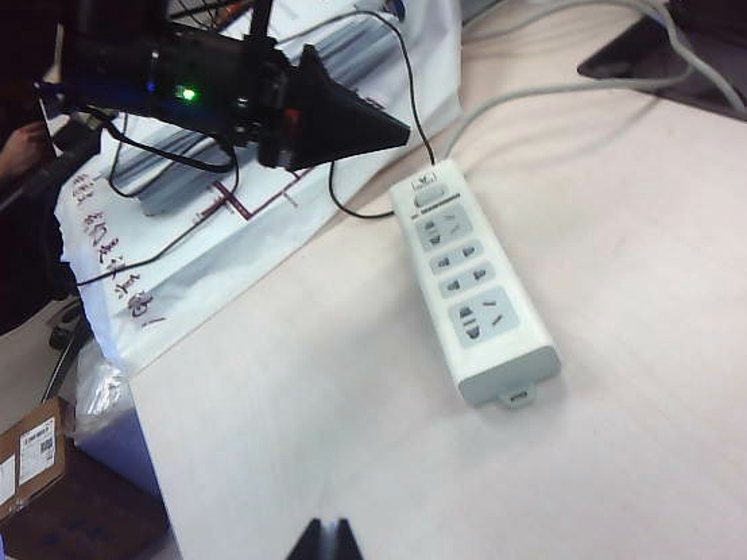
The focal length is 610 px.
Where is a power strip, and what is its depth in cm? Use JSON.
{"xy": [495, 340], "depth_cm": 32.8}
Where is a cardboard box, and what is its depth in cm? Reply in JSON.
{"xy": [68, 516], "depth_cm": 117.8}
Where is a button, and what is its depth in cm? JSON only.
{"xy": [426, 196], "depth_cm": 43.7}
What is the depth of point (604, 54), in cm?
52.8
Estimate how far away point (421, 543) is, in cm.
30.8
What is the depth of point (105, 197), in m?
0.643
